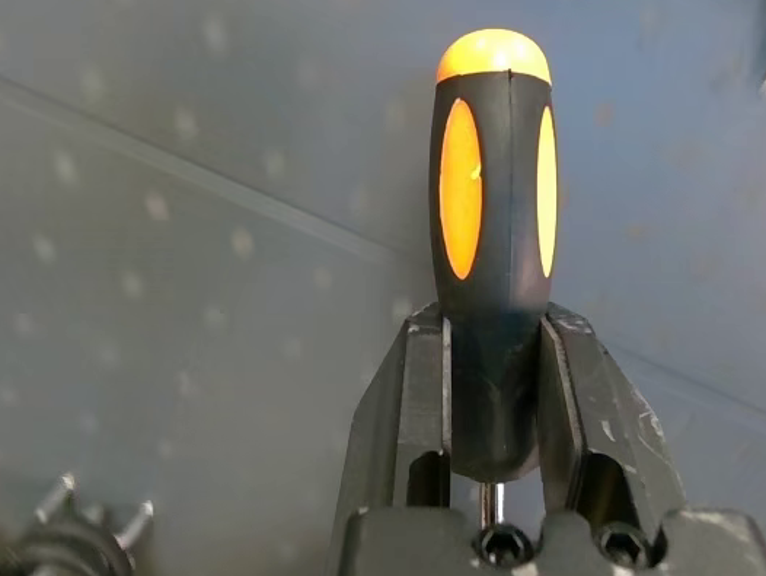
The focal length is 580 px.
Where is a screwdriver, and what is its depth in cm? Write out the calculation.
Position in the image: (491, 255)
Edges: (493, 29), (493, 481)
Span in pixels = 481 − 29 = 452 px
Actual span ≈ 9.0 cm
Depth = focal length × actual span / span in pixels = 580 × 9.0 / 452 = 11.5 cm
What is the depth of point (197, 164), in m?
0.156
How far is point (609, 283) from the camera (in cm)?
17.4
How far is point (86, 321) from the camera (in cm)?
16.9
